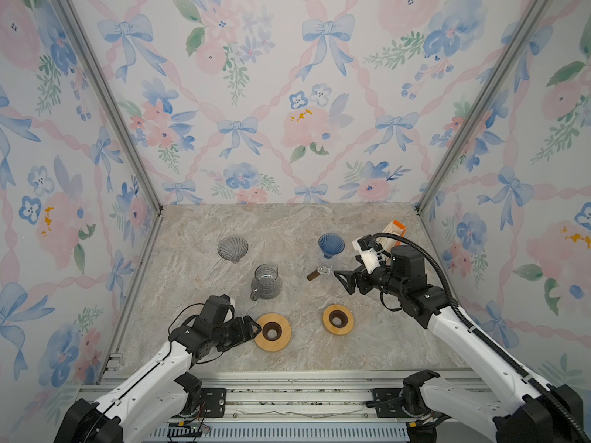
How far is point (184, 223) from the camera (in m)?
1.17
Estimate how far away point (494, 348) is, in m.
0.47
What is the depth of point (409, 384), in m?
0.68
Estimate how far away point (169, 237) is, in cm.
112.9
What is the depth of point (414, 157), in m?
1.08
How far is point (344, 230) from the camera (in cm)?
115.5
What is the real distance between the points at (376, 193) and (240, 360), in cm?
87.9
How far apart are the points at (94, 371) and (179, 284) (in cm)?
35.1
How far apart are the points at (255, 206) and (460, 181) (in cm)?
80.4
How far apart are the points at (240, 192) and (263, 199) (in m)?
0.11
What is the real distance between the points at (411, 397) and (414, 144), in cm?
84.1
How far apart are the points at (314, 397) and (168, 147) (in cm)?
97.7
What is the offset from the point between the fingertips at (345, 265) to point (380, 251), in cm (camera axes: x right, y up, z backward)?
5.2, 4.6, 13.0
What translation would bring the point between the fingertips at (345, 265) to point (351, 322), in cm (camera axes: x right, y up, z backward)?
4.2, -19.0, -8.1
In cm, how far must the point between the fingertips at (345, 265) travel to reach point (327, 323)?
21.3
